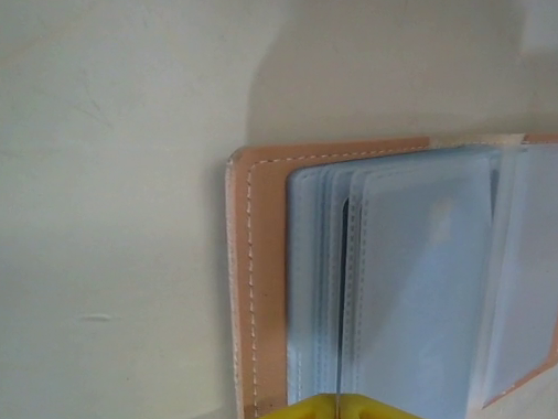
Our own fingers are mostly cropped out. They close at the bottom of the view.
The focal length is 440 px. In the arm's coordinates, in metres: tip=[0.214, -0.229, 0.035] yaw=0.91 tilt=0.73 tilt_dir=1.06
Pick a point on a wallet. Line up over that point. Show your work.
Wallet: at (404, 270)
Where the gripper would land: (311, 396)
Gap right in the picture ≈ 0.025 m
Gap up in the picture ≈ 0.025 m
Picture right, in the arm's axes = (cos(yaw), sin(yaw)) = (cos(0.91), sin(0.91)) = (0.614, 0.790)
Picture up, in the arm's axes = (-sin(yaw), cos(yaw)) = (-0.790, 0.614)
Move = gap right × picture right + gap up × picture up = 0.025 × (0.614, 0.790) + 0.025 × (-0.790, 0.614) = (-0.004, 0.035) m
Target = tip + move = (0.214, -0.229) + (-0.004, 0.035) = (0.210, -0.194) m
Length of the move = √((-0.004)² + 0.035²) = 0.035 m
Lined up already (within 0.02 m)? 0.035 ≥ 0.02, so no
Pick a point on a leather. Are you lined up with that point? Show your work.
Leather: at (257, 172)
Where the gripper would land: (311, 396)
Gap right in the picture ≈ -0.007 m
Gap up in the picture ≈ 0.051 m
Picture right, in the arm's axes = (cos(yaw), sin(yaw)) = (cos(0.91), sin(0.91)) = (0.614, 0.790)
Picture up, in the arm's axes = (-sin(yaw), cos(yaw)) = (-0.790, 0.614)
Move = gap right × picture right + gap up × picture up = -0.007 × (0.614, 0.790) + 0.051 × (-0.790, 0.614) = (-0.045, 0.026) m
Target = tip + move = (0.214, -0.229) + (-0.045, 0.026) = (0.169, -0.203) m
Length of the move = √((-0.045)² + 0.026²) = 0.052 m
Lined up (within 0.02 m)? 0.052 ≥ 0.02, so no
